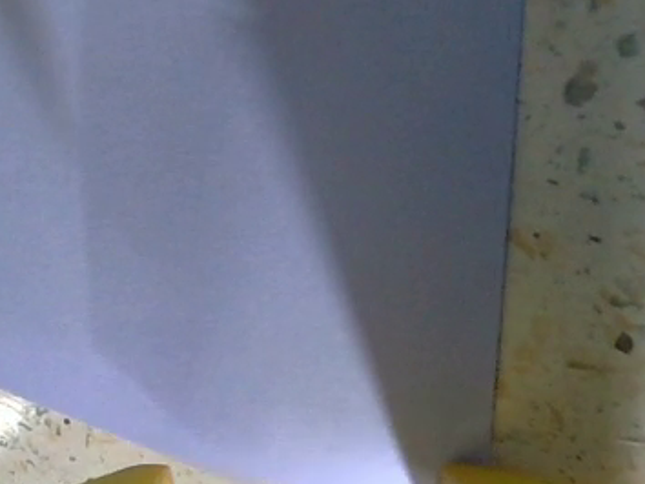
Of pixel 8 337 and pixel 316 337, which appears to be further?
pixel 8 337

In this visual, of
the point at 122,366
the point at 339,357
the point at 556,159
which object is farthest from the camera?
the point at 122,366

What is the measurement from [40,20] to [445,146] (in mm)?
65

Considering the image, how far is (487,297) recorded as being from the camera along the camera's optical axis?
83 mm

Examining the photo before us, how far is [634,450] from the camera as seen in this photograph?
8.0 centimetres

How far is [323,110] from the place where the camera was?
87 millimetres

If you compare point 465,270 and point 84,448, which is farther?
point 84,448

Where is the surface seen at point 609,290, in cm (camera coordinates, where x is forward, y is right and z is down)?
(7.7, 3.0, 0.5)

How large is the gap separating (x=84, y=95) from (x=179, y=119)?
18 millimetres

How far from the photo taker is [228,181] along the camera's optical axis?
3.79 inches

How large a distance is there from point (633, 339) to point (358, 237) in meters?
0.033

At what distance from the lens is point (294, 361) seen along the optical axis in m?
0.100

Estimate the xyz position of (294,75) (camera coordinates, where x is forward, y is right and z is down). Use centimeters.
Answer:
(8.7, -0.4, -2.0)

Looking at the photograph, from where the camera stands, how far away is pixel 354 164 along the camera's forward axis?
87 millimetres

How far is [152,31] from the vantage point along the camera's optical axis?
0.095 meters

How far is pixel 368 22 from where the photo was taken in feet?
0.265

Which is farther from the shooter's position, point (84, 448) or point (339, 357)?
point (84, 448)

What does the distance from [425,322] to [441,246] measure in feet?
0.034

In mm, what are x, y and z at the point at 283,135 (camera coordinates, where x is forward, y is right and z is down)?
(90, -5, -14)

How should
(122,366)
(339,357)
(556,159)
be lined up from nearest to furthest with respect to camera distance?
(556,159) → (339,357) → (122,366)

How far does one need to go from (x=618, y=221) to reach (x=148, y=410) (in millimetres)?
80

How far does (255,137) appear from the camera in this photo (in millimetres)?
92

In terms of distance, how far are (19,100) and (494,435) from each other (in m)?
0.087
